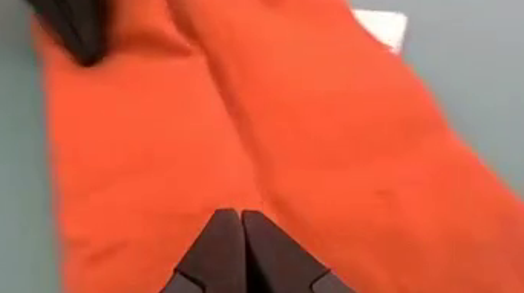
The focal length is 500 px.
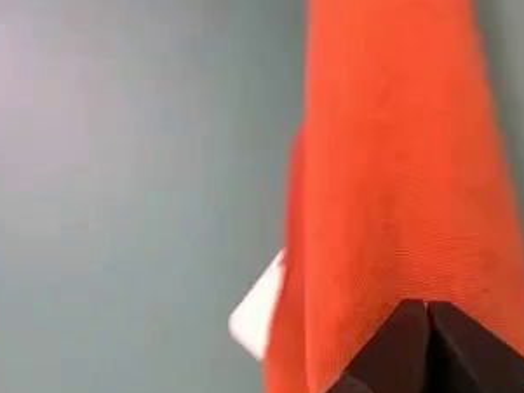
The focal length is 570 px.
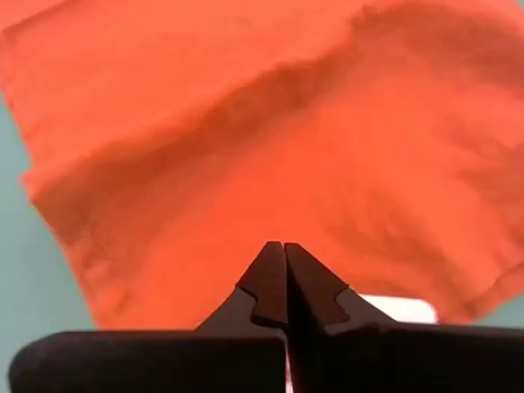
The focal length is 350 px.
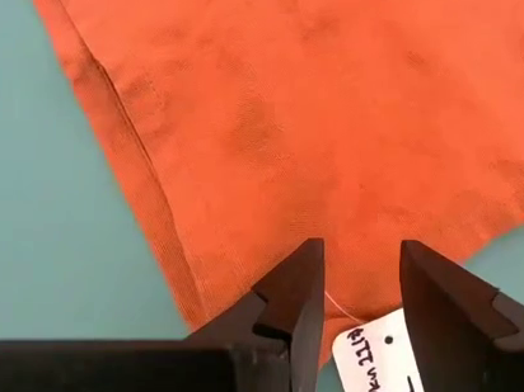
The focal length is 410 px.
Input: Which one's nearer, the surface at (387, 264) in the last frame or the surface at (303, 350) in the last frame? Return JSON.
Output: {"result": "surface at (303, 350) in the last frame"}
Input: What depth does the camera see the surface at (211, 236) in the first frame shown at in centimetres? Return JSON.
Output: {"result_cm": 9}
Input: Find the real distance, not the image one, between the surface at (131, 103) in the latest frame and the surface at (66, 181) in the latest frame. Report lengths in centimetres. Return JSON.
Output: {"result_cm": 4}
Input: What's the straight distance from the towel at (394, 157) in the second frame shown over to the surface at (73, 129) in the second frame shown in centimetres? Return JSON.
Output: {"result_cm": 22}
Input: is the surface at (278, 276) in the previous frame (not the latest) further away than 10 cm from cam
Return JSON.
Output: {"result": false}
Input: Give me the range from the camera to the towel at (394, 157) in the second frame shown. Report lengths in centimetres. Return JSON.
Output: {"result_cm": 12}
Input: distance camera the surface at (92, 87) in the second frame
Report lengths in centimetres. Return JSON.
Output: {"result_cm": 31}
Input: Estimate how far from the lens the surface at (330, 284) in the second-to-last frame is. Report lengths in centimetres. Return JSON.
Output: {"result_cm": 8}
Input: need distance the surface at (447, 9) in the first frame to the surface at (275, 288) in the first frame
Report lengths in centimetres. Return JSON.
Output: {"result_cm": 25}
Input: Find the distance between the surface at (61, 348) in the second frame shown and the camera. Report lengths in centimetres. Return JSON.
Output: {"result_cm": 23}
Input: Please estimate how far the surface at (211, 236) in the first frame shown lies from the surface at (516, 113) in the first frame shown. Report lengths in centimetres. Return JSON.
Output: {"result_cm": 17}
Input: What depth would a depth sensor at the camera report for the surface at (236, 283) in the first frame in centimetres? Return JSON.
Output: {"result_cm": 7}
